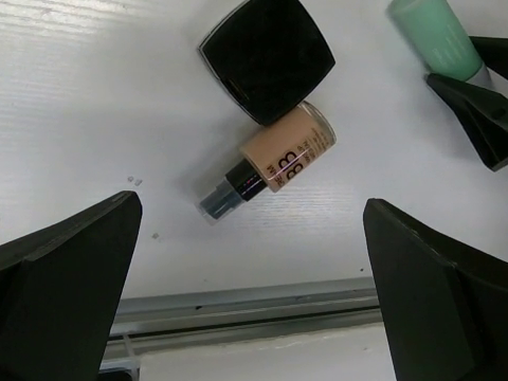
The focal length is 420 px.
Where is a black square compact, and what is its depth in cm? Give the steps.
Pixel: (268, 52)
Opposite edges: (235, 11), (304, 97)
Span in the image = √((304 - 235)² + (97 - 11)²) = 110 px
Real span ≈ 6.6 cm
Depth = focal length · real span / span in the image = 420 · 6.6 / 110 = 25.2 cm
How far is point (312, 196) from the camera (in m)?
0.304
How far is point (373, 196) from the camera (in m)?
0.323
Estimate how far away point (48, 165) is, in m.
0.238
